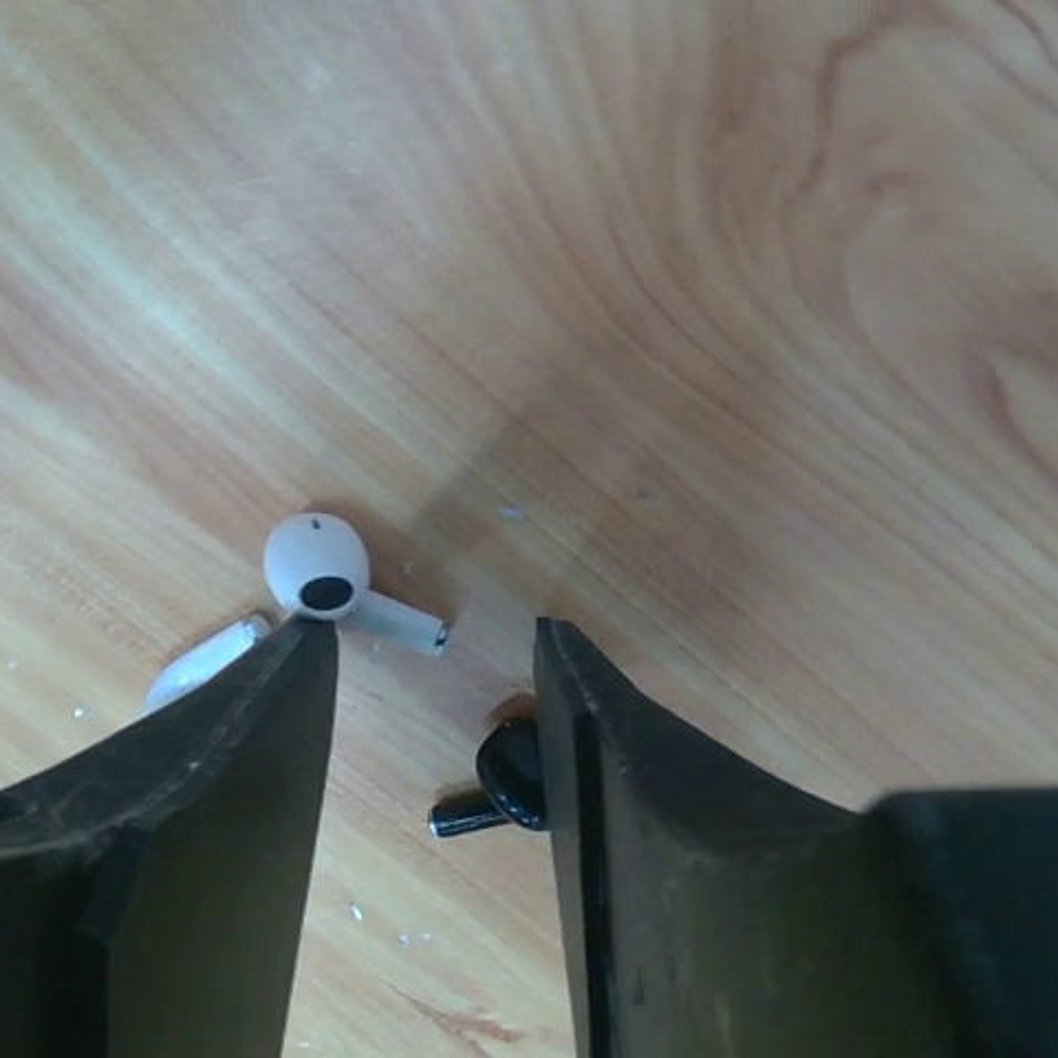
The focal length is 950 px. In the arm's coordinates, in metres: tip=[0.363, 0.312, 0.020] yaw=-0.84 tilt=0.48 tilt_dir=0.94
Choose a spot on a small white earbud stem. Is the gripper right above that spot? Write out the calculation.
Small white earbud stem: pixel (384, 616)
Where the gripper would land: (440, 628)
Gap right in the picture ~ -0.009 m
Gap up in the picture ~ 0.002 m
Picture right, in the arm's axes = (cos(yaw), sin(yaw)) = (cos(-0.84), sin(-0.84)) = (0.667, -0.745)
Picture up, in the arm's axes = (-sin(yaw), cos(yaw)) = (0.745, 0.667)
Move = gap right * picture right + gap up * picture up = -0.009 * (0.667, -0.745) + 0.002 * (0.745, 0.667) = (-0.005, 0.008) m
Goal = tip + move = (0.363, 0.312) + (-0.005, 0.008) = (0.358, 0.320) m
Length of the move = sqrt((-0.005)**2 + 0.008**2) = 0.009 m
Lined up (within 0.02 m)? 0.009 < 0.02, so yes
